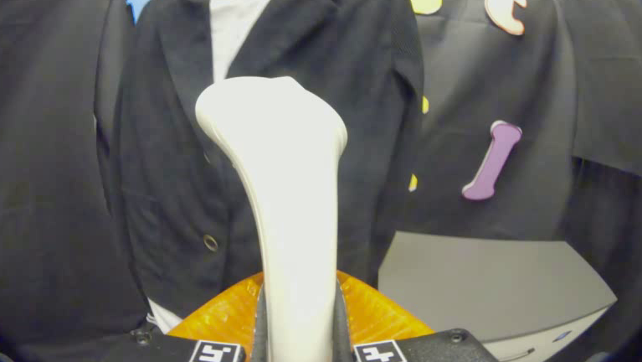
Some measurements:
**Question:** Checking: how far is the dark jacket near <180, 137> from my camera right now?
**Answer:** 283mm, roughly.

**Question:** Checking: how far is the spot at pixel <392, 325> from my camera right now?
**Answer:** 89mm, roughly.

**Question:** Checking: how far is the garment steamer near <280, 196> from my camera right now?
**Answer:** 124mm, roughly.

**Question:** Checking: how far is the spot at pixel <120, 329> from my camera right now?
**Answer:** 863mm, roughly.

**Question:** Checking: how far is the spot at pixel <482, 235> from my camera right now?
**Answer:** 841mm, roughly.

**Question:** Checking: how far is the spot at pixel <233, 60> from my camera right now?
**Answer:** 251mm, roughly.

